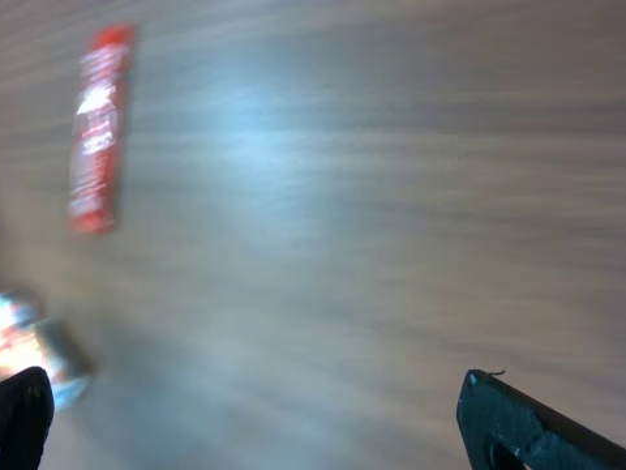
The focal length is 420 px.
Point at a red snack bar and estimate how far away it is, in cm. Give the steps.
Location: (98, 118)
Endpoints: (88, 231), (108, 27)
Apparent size = sqrt((108 - 88)^2 + (231 - 27)^2) = 205 px
True size: about 15.8 cm
Depth = focal length * true size / apparent size = 420 * 15.8 / 205 = 32.4 cm
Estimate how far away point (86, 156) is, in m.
0.34
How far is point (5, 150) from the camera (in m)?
0.43
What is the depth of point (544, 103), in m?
0.17
